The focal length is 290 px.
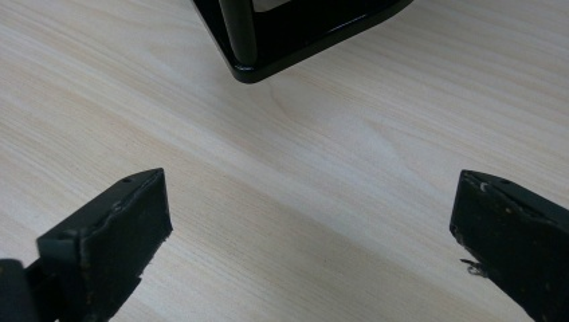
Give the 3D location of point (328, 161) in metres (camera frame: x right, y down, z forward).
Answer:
(0.026, 0.001, 0.173)

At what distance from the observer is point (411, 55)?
19.4 cm

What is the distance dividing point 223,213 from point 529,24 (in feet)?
0.784

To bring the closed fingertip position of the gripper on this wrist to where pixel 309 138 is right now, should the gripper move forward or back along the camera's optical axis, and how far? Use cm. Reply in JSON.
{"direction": "forward", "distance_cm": 6.6}

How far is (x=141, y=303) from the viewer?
153mm

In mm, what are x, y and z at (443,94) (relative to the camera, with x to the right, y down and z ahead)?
(101, -42, 184)

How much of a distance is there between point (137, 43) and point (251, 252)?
16.5cm

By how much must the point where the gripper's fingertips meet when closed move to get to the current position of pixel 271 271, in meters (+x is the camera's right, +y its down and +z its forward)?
(-0.015, 0.053, 0.043)

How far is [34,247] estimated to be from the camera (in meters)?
0.162

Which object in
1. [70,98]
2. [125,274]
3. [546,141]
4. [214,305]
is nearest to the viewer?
[125,274]

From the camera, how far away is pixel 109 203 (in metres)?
0.068

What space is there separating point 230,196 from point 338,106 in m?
0.087

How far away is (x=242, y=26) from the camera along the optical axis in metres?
0.157

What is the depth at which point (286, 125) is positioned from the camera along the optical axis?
0.596ft

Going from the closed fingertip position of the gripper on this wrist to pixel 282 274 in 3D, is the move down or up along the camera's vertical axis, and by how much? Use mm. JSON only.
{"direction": "down", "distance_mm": 54}

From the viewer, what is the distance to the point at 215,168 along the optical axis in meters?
0.175

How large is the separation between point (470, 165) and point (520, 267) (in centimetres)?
11.5

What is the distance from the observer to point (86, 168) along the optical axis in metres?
0.177

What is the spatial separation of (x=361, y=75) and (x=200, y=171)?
0.119 m

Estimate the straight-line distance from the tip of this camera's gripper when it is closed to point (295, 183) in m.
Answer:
0.058

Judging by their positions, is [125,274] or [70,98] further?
[70,98]

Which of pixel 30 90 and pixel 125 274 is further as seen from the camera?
pixel 30 90

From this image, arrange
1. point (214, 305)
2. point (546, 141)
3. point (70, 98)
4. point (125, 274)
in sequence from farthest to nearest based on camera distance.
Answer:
point (70, 98) > point (546, 141) > point (214, 305) > point (125, 274)

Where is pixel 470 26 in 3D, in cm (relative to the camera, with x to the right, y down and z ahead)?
(12.9, -9.3, 20.0)

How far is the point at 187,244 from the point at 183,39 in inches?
5.53

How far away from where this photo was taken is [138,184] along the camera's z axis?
2.99 inches

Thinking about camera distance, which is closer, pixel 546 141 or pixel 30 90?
pixel 546 141
